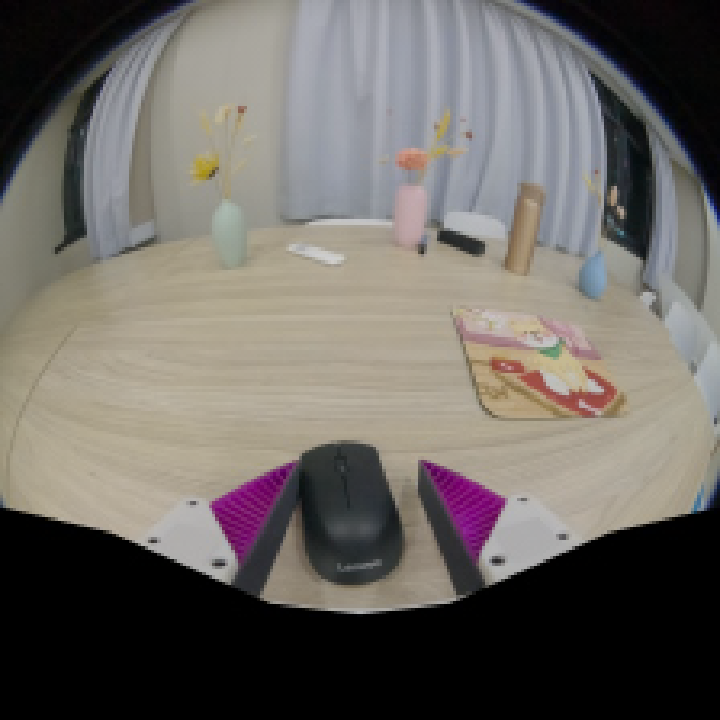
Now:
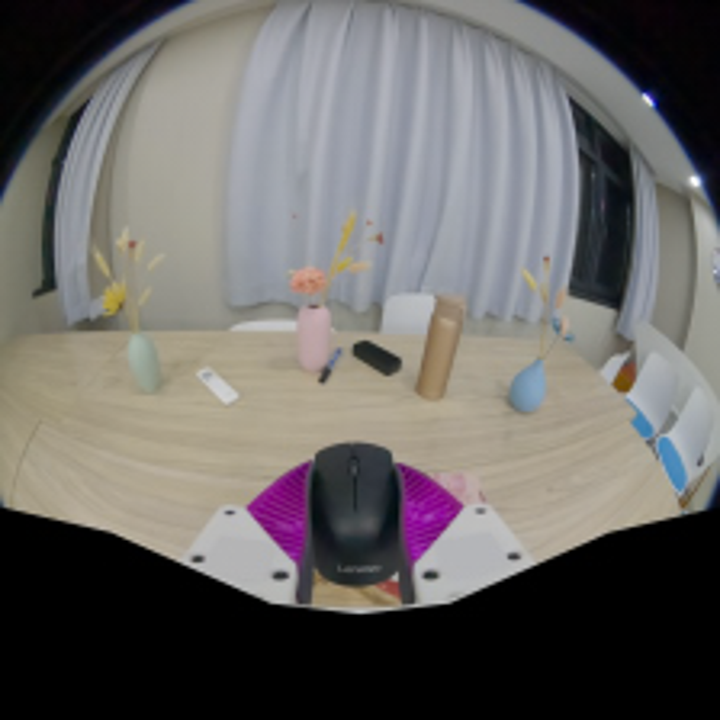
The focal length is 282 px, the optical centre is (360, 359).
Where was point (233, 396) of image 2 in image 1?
[338, 259]
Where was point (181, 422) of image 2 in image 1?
[284, 280]
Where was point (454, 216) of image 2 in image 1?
[502, 147]
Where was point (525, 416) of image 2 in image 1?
[593, 300]
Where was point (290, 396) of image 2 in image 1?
[396, 261]
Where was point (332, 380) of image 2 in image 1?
[430, 254]
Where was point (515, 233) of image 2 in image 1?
[555, 169]
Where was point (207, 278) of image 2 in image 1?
[263, 195]
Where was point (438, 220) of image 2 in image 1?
[488, 149]
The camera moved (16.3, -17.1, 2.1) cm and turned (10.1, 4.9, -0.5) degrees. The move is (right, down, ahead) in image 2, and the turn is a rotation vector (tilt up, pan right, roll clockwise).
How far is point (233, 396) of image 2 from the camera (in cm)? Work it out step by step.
Same point in image 1: (338, 259)
Lens distortion: too large to triangulate
Depth: about 50.2 cm
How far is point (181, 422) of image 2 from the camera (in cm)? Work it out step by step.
Same point in image 1: (284, 280)
Lens distortion: too large to triangulate
Depth: about 43.0 cm
